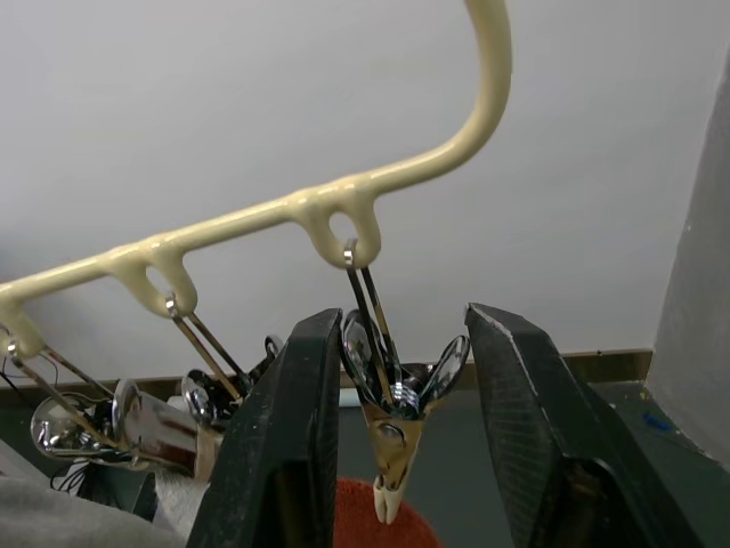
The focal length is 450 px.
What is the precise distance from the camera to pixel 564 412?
0.211 feet

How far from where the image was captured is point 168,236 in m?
0.102

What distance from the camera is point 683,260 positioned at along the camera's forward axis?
2.591ft

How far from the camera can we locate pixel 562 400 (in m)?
0.066

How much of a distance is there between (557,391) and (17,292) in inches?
5.31

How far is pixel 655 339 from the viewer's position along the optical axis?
3.158 ft

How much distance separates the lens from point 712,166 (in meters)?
0.677

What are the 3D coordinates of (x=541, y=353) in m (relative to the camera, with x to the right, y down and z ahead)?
(0.030, 0.014, 0.075)

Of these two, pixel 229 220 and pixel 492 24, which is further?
pixel 229 220

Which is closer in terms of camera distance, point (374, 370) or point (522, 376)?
point (522, 376)

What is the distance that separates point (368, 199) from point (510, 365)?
0.151ft

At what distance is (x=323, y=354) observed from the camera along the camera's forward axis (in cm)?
7.9

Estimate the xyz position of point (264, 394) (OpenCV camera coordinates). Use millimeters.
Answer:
(-17, 20, 72)

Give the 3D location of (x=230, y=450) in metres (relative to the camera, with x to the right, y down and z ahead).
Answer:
(-0.020, 0.026, 0.064)

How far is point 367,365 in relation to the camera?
105mm

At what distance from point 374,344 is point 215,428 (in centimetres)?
6.6

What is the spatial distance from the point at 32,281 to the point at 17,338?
0.063 feet

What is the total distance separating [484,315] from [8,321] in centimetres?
12.8

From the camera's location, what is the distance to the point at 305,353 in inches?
3.15

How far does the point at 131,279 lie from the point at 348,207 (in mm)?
56

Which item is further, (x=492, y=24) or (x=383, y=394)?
(x=383, y=394)
